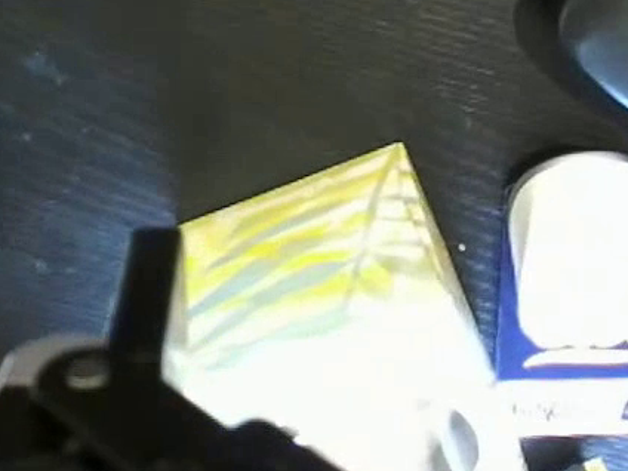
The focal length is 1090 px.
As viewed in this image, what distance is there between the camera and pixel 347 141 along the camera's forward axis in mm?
480

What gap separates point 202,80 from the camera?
1.522 ft

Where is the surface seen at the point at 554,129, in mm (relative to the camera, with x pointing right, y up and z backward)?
(106, 47, -482)

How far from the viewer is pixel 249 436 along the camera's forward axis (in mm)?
99

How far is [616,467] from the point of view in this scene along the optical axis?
1.866ft

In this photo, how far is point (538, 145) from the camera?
485 mm

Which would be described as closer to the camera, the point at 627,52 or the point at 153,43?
the point at 627,52

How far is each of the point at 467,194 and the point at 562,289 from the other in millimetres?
59

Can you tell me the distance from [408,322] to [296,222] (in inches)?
3.66

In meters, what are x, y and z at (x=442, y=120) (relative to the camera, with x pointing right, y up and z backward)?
(0.056, 0.051, -0.478)

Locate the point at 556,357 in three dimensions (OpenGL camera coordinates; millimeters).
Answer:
(115, -58, -527)

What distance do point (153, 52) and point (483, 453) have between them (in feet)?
0.693

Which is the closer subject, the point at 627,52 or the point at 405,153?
the point at 627,52

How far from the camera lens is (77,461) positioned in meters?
0.109

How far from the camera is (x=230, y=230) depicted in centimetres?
46.8

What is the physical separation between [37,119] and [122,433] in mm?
382

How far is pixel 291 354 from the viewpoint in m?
0.373

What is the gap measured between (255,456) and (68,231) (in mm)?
414

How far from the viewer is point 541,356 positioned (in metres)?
0.527

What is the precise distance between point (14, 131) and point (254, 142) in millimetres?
105
